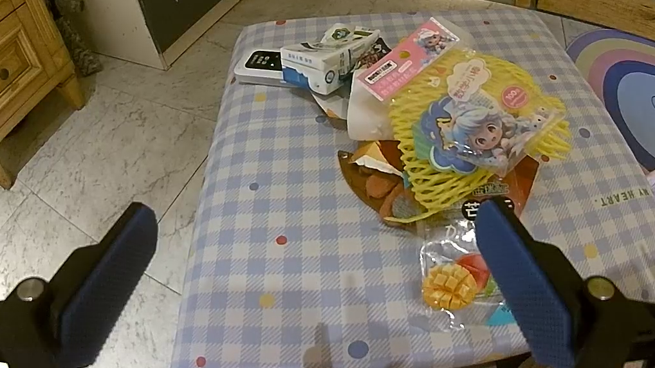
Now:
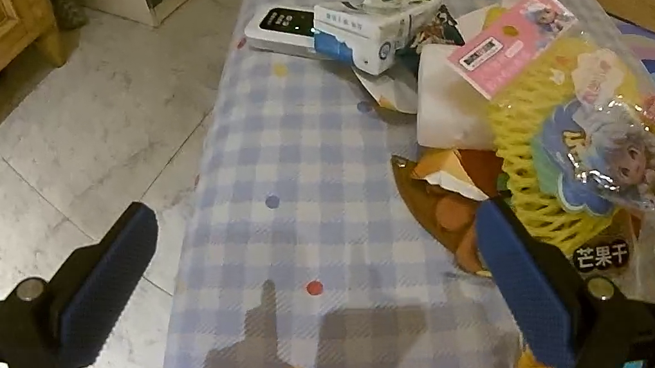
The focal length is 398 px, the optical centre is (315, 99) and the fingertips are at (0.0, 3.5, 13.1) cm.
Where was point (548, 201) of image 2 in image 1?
[425, 165]
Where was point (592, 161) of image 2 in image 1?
[453, 136]
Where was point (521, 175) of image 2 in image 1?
[406, 150]
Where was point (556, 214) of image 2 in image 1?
[431, 174]
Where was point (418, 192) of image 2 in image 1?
[354, 173]
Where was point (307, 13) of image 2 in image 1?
[278, 53]
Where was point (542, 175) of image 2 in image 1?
[419, 148]
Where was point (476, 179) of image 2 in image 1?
[389, 159]
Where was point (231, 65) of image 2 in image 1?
[226, 97]
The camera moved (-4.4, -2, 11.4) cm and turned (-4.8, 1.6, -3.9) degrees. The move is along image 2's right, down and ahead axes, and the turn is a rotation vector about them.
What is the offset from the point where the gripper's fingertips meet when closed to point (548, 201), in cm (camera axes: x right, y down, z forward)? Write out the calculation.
Match in image 1: (425, 165)
Lens distortion: too large to triangulate
Estimated depth ≈ 16.5 cm
Right of the camera ≈ 11.4 cm
Down from the camera ≈ 5.0 cm
From the fingertips = (right, down, depth) − fingertips = (11.4, 5.0, 16.5) − (0.0, 3.5, 13.1) = (11.4, 1.5, 3.4) cm
Between the fingers? no
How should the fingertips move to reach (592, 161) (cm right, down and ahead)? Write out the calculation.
Match in image 1: (453, 136)
Lens distortion: too large to triangulate
Estimated depth ≈ 15.5 cm
Right of the camera ≈ 13.3 cm
Down from the camera ≈ 3.0 cm
From the fingertips = (right, down, depth) − fingertips = (13.3, 3.0, 15.5) − (0.0, 3.5, 13.1) = (13.3, -0.5, 2.4) cm
Between the fingers? no
